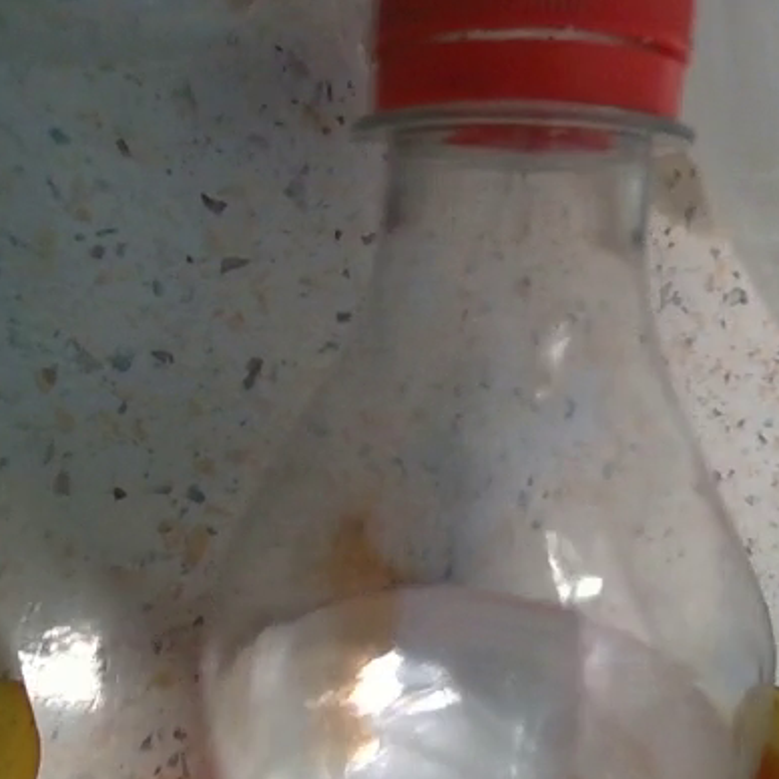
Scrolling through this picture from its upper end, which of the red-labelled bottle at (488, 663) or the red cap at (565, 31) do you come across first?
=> the red cap
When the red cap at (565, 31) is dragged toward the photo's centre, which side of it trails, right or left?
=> right
